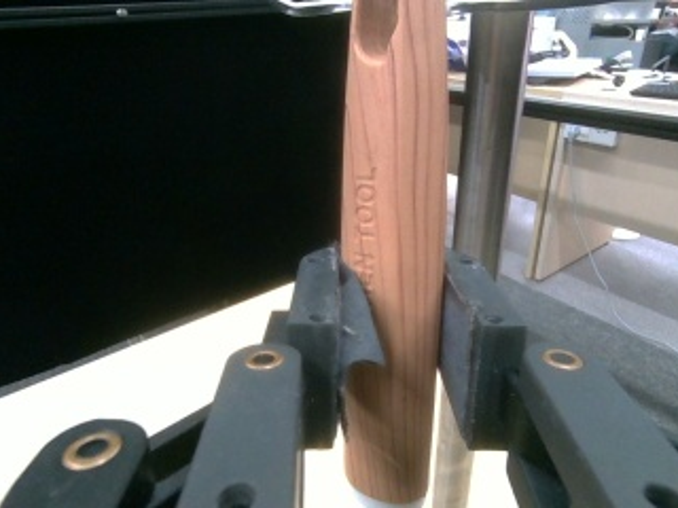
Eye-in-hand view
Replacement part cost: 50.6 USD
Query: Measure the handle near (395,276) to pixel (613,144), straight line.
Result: The straight-line distance between the handle near (395,276) and pixel (613,144) is 1.637 meters.
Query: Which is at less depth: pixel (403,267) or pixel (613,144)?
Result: Between pixel (403,267) and pixel (613,144), the one more in the foreground is pixel (403,267).
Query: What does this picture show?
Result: A dark robotic gripper holds a reddish wooden handle with engraved lettering above a pale surface, with a metal pole and office desks in the background.
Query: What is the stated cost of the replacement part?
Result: The replacement part costs 50.6 USD.
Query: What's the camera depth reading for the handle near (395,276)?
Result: In this image, the depth of the handle near (395,276) is roughly 0.091 meters.
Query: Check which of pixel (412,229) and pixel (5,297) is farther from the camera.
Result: For pixel (412,229) versus pixel (5,297), the deeper object is pixel (5,297).
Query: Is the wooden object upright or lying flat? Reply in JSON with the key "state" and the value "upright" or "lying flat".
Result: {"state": "upright"}
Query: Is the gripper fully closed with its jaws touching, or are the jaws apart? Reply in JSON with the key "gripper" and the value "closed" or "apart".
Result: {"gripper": "apart"}
